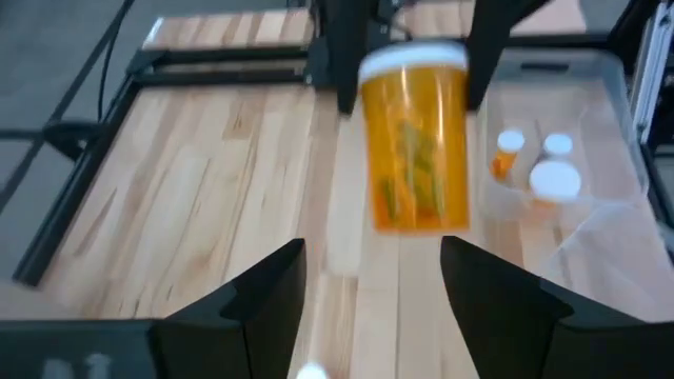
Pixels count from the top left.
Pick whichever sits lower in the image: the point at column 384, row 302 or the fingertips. the point at column 384, row 302
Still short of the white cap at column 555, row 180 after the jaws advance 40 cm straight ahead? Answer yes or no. no
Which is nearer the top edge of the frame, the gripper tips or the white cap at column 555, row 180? the white cap at column 555, row 180
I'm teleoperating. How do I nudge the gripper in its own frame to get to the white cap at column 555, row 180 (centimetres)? right by 19.9; down by 4.6; forward by 21.9
